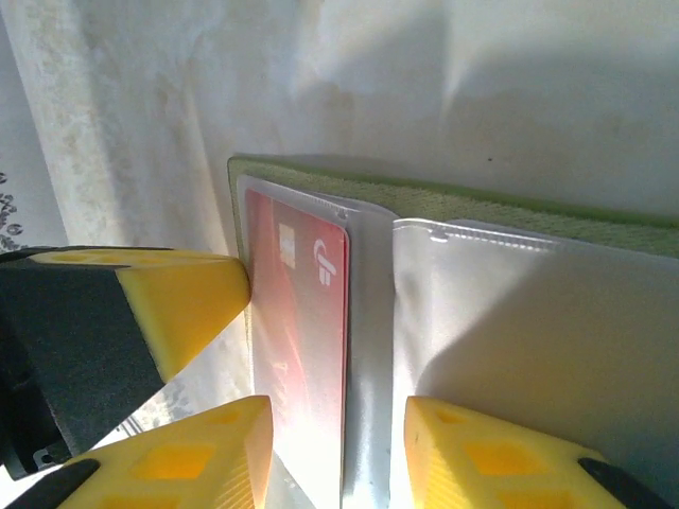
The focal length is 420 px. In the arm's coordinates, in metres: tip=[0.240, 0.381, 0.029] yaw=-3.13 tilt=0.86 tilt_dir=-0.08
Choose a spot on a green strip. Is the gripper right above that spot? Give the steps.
Green strip: at (477, 202)
Going straight down, the gripper lands at: (379, 393)
Offset right in the picture: about 0.017 m
Offset up in the picture: about 0.050 m
Picture right, in the arm's axes = (cos(yaw), sin(yaw)) = (cos(-3.13), sin(-3.13)) = (-1.000, -0.012)
Picture up, in the arm's axes = (-sin(yaw), cos(yaw)) = (0.012, -1.000)
Move = offset right * picture right + offset up * picture up = 0.017 * (-1.000, -0.012) + 0.050 * (0.012, -1.000) = (-0.016, -0.050) m
Target = tip + move = (0.240, 0.381) + (-0.016, -0.050) = (0.224, 0.331) m
Distance to move = sqrt((-0.016)^2 + (-0.050)^2) = 0.052 m
Lined up (within 0.02 m)? 0.052 >= 0.02, so no
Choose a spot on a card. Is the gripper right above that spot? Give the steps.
Card: at (308, 308)
Going straight down, the gripper lands at: (379, 393)
Offset right in the picture: about -0.023 m
Offset up in the picture: about 0.015 m
Picture right, in the arm's axes = (cos(yaw), sin(yaw)) = (cos(-3.13), sin(-3.13)) = (-1.000, -0.012)
Picture up, in the arm's axes = (-sin(yaw), cos(yaw)) = (0.012, -1.000)
Move = offset right * picture right + offset up * picture up = -0.023 * (-1.000, -0.012) + 0.015 * (0.012, -1.000) = (0.023, -0.015) m
Target = tip + move = (0.240, 0.381) + (0.023, -0.015) = (0.263, 0.366) m
Distance to move = sqrt(0.023^2 + (-0.015)^2) = 0.027 m
Lined up (within 0.02 m)? 0.027 >= 0.02, so no
